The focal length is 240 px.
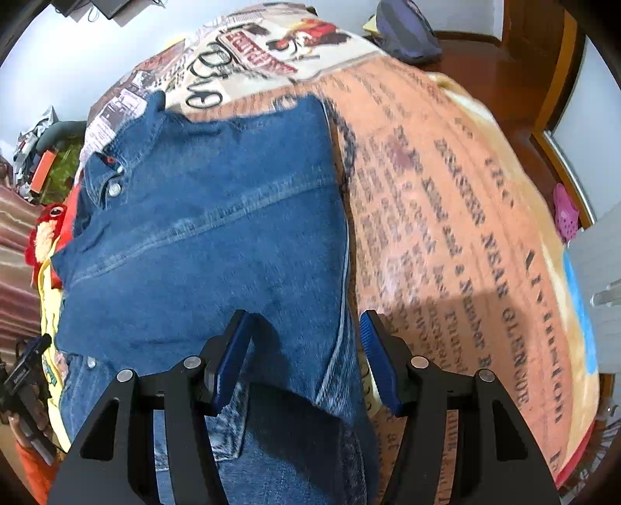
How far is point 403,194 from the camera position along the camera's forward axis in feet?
0.441

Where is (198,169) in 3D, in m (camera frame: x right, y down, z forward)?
(-0.099, -0.083, 0.200)

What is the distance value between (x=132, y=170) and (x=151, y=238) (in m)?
0.121

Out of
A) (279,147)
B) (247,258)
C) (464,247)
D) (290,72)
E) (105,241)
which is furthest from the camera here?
(290,72)

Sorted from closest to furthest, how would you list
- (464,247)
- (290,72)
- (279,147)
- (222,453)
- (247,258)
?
1. (222,453)
2. (464,247)
3. (247,258)
4. (279,147)
5. (290,72)

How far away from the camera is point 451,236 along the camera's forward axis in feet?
0.383

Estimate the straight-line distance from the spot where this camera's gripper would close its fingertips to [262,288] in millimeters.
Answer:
31

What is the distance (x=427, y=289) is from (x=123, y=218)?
28.4 cm

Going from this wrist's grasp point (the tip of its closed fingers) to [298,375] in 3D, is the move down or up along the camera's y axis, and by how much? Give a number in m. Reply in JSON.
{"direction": "down", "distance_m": 0.021}

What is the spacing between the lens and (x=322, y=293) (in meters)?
0.125

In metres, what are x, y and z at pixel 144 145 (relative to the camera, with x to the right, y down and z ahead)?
(-0.190, -0.133, 0.218)

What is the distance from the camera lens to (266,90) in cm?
24.2

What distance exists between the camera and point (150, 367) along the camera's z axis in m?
0.124

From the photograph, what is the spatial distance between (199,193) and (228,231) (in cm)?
6.1

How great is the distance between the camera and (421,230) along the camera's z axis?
0.125 m

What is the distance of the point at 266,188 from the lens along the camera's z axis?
0.163 m

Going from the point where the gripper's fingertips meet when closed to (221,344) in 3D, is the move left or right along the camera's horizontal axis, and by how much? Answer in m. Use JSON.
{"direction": "left", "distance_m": 0.033}

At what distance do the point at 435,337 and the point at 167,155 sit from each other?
28.7cm

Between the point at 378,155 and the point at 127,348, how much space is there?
0.231 m

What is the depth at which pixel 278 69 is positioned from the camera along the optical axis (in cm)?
28.4

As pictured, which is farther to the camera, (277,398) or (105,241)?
(105,241)

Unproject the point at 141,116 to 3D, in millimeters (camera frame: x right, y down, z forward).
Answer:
(-211, -184, 219)

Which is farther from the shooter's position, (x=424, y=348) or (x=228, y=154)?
(x=228, y=154)

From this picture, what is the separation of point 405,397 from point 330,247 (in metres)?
0.092

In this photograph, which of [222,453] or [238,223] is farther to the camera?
[238,223]

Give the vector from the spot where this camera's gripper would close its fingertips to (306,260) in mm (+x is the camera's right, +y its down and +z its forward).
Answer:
(1, -34, 6)

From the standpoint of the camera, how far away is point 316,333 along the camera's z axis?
11.5cm
